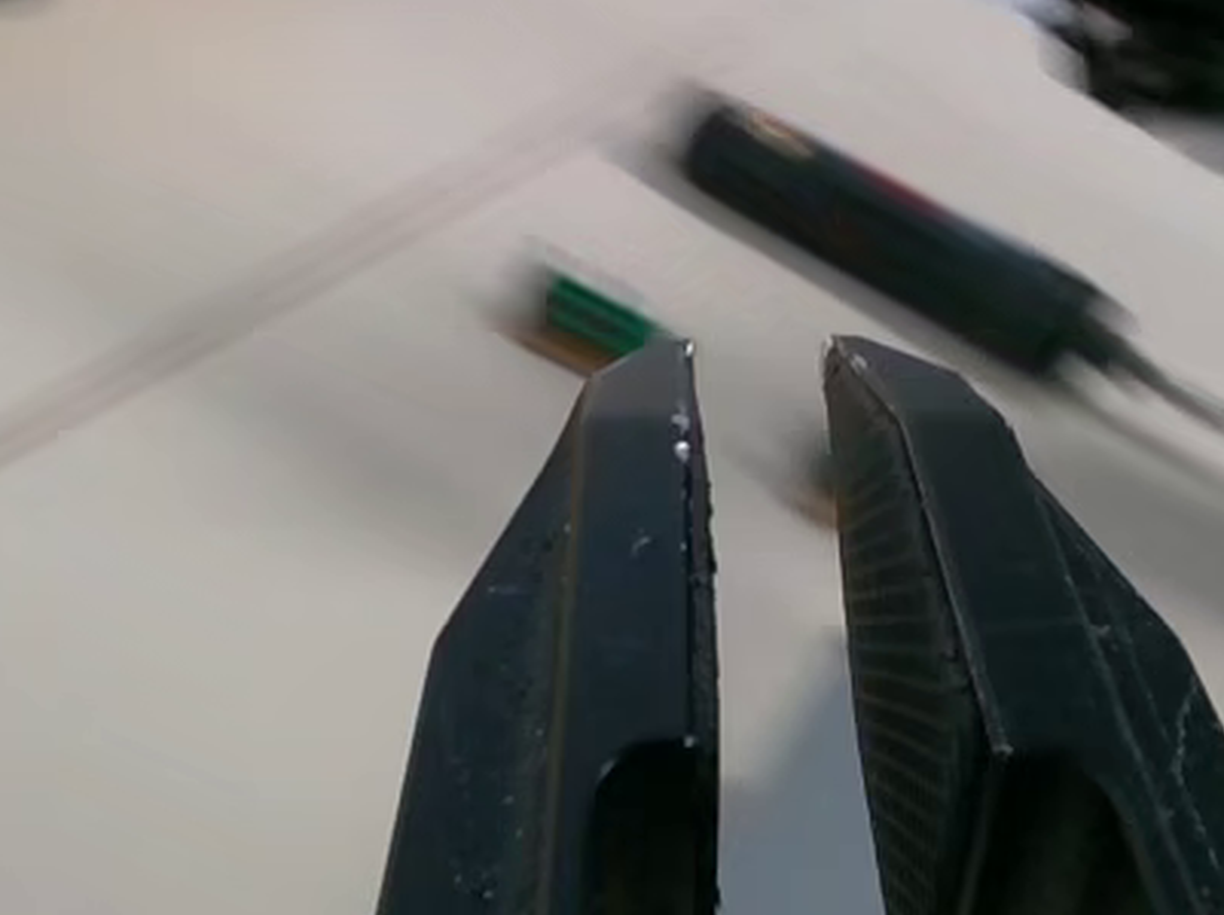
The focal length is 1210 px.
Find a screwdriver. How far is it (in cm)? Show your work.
Location: (981, 285)
Edge pixels: (962, 340), (1012, 243)
Apparent size = √((1012 − 962)² + (340 − 243)²) = 109 px
Physical size ≈ 3.7 cm
Depth = focal length × physical size ÷ apparent size = 1210 × 3.7 ÷ 109 = 41.1 cm
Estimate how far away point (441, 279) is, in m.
0.35
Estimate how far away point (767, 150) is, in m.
0.41
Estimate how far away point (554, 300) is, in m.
0.34
